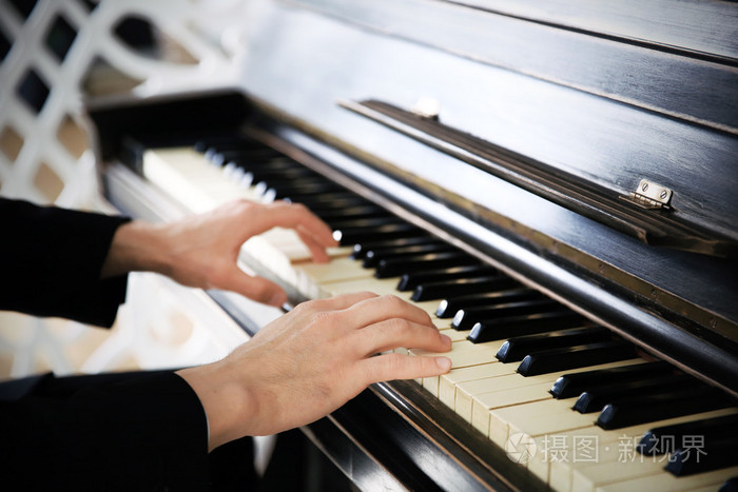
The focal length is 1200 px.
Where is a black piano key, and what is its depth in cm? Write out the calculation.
Pixel: (661, 407)
Edge pixels: (597, 418), (726, 396)
Apparent span = sqrt((726 - 597)**2 + (418 - 396)**2) = 131 px
Actual span ~ 8.3 cm
Distance = focal length * actual span / apparent span = 1200 * 8.3 / 131 = 76.0 cm
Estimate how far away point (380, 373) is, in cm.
80.1
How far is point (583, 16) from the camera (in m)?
0.93
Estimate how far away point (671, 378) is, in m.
0.79
